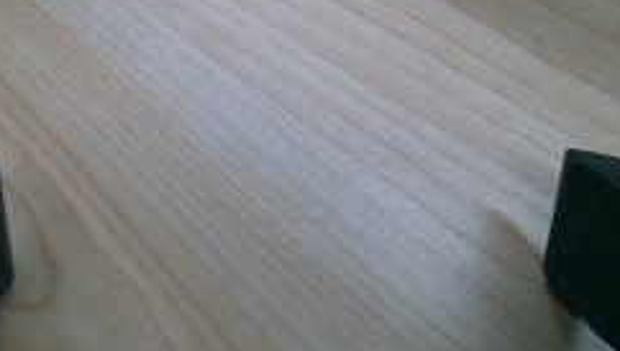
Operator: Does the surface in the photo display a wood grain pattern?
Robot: Yes, the surface displays a wood grain pattern.
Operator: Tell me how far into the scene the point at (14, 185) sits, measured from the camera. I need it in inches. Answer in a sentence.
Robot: That's 3.8 inches.
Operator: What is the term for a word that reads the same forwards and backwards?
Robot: A palindrome
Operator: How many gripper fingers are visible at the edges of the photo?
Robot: Two gripper fingers
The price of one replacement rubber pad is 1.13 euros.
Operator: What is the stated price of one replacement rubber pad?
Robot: The stated price of one replacement rubber pad is 1.13 euros.
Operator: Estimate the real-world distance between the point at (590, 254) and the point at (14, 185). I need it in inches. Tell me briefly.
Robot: approx 3.6 inches
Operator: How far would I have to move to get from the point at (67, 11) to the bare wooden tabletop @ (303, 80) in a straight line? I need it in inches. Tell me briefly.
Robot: Somewhere around 2.1 inches.
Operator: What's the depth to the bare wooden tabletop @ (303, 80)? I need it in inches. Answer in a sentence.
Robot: The bare wooden tabletop @ (303, 80) sits about 4.4 inches away.
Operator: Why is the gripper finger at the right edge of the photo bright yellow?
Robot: The gripper finger at the right edge is not bright yellow; it is black.
